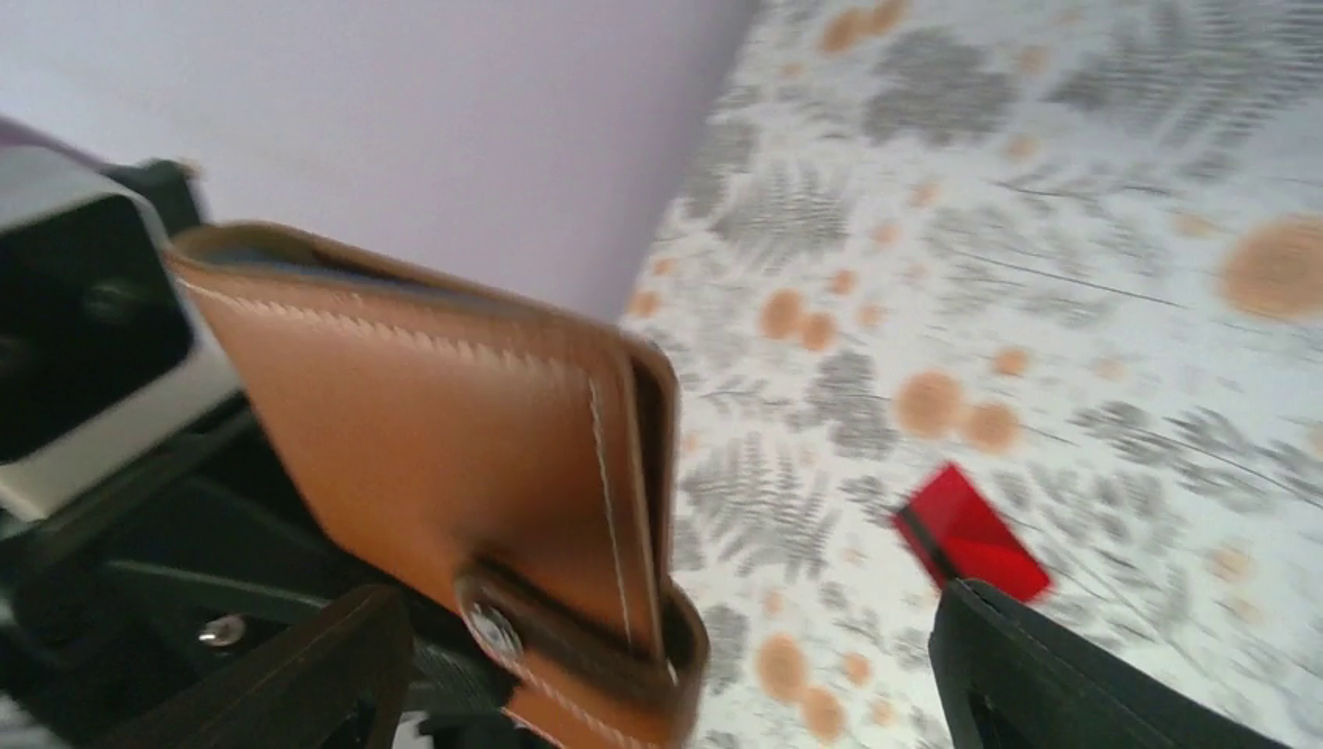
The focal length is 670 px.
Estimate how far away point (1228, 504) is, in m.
0.285
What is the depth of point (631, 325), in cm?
66.5
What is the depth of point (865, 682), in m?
0.391
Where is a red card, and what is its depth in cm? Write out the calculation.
Position in the image: (961, 542)
Edge pixels: (933, 580), (1002, 522)
Span in pixels = sqrt((1002 - 933)**2 + (580 - 522)**2) = 90 px
True span ~ 5.0 cm
Depth = focal length * true span / span in pixels = 670 * 5.0 / 90 = 37.2 cm
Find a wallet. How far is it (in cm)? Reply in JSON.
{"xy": [465, 412], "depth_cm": 7.9}
